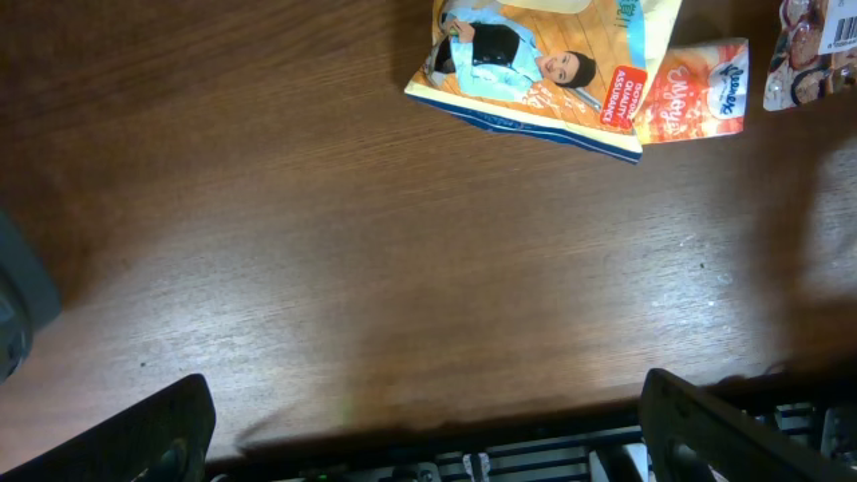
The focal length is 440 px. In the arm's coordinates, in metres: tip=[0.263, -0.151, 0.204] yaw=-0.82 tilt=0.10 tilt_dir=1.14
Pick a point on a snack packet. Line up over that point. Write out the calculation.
Snack packet: at (537, 60)
Going straight down, the gripper lands at: (441, 180)
Gap right in the picture: about 0.048 m
Gap up in the picture: about 0.075 m
Picture right, in the arm's axes = (cos(yaw), sin(yaw)) = (cos(-0.82), sin(-0.82)) = (0.682, -0.731)
Picture up, in the arm's axes = (-sin(yaw), cos(yaw)) = (0.731, 0.682)
Move = gap right * picture right + gap up * picture up = 0.048 * (0.682, -0.731) + 0.075 * (0.731, 0.682) = (0.088, 0.016) m
New position = tip + move = (0.263, -0.151) + (0.088, 0.016) = (0.351, -0.135) m
Distance to move = sqrt(0.088^2 + 0.016^2) = 0.089 m
Lined up already (within 0.02 m)? 0.089 >= 0.02, so no
